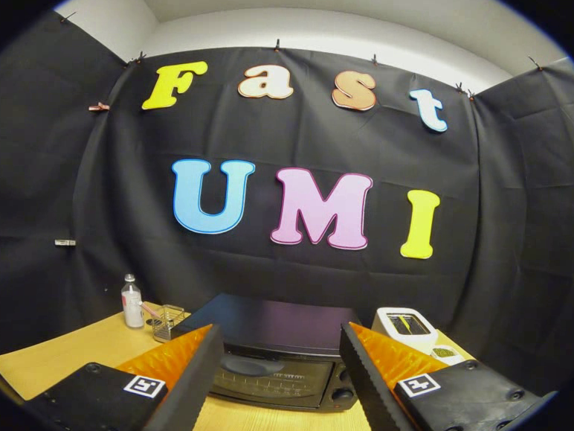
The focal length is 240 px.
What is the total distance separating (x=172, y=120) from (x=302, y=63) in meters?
0.657

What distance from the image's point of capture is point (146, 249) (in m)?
0.790

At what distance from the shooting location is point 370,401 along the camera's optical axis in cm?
6.3

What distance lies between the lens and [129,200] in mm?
800

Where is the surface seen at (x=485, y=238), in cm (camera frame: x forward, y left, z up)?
(85.3, -93.3, -10.6)

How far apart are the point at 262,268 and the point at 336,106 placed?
0.806 m

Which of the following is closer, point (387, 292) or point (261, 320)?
point (261, 320)

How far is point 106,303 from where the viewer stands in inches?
29.85

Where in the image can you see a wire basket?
[167, 321]

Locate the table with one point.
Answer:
(44, 363)

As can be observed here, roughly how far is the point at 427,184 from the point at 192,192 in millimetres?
945

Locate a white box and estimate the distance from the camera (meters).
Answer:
(404, 326), 0.448 meters

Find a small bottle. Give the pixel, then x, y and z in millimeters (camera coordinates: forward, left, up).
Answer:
(131, 302), at (512, 412, -259)

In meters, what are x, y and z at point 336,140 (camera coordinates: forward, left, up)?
(0.904, -0.194, 0.340)

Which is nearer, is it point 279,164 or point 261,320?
point 261,320

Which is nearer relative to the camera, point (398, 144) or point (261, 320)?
point (261, 320)

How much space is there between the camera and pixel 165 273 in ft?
2.627

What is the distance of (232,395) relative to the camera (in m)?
0.301

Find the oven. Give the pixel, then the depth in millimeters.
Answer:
(274, 367), 282 millimeters

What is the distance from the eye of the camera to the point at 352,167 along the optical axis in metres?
0.899

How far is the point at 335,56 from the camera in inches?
36.90

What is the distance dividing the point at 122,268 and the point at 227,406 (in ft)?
2.552
